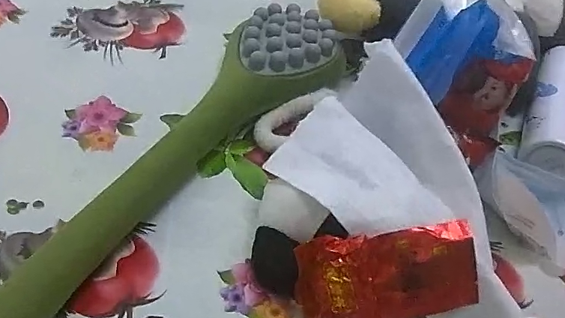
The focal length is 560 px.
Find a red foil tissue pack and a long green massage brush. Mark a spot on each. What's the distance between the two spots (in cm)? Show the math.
Red foil tissue pack: at (393, 277), depth ≈ 31.1 cm
Long green massage brush: at (280, 54), depth ≈ 42.4 cm
Difference across the image ≈ 17.3 cm
Depth difference = 42.4 − 31.1 = 11.3 cm
Straight-line distance = √(difference across the image² + depth difference²) = √(17.3² + 11.3²) = 20.7 cm
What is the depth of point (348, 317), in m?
0.317
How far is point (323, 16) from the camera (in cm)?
47.7
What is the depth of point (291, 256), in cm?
33.3
